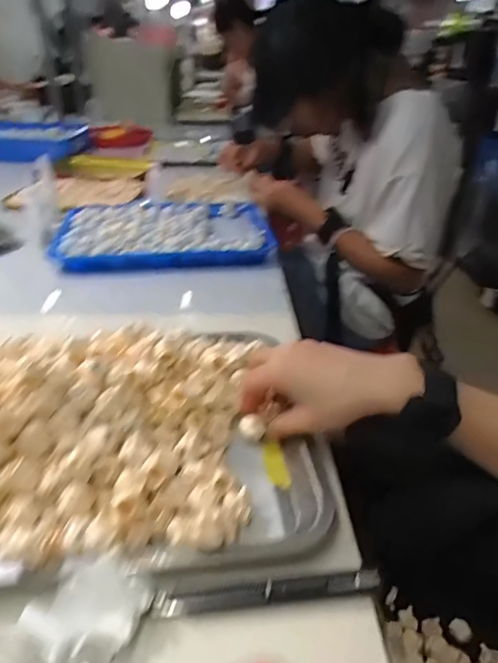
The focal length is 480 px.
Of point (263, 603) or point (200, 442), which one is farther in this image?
point (200, 442)

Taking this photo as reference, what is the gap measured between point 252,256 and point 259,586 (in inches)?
18.85

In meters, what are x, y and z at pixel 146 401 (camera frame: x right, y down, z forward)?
(-0.080, 0.055, 0.379)

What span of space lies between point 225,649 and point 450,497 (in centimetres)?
40.7

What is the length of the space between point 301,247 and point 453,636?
0.73m

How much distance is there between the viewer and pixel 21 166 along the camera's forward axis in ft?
3.91

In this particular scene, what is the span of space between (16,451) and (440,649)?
446 mm

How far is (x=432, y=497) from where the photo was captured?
22.99 inches

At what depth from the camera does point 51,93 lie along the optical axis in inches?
55.87

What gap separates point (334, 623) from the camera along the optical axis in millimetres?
273

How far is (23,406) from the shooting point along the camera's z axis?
328 millimetres

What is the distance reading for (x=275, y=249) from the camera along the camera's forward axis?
719 mm

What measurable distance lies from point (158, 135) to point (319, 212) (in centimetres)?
134.8

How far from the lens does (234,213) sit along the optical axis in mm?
884

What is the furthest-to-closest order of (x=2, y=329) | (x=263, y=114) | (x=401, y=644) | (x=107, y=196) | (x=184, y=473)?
1. (x=263, y=114)
2. (x=107, y=196)
3. (x=2, y=329)
4. (x=401, y=644)
5. (x=184, y=473)

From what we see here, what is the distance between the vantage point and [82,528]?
0.29 metres

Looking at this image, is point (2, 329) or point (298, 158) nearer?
point (2, 329)

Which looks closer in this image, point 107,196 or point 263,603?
point 263,603

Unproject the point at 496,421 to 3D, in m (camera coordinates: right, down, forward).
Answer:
(0.171, 0.062, 0.333)

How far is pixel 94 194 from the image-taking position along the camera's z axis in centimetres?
98.0

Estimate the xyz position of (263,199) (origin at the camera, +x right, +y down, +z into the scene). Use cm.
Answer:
(2.6, -24.6, 89.9)

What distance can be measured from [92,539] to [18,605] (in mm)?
54

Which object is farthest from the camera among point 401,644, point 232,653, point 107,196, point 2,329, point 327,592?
point 107,196
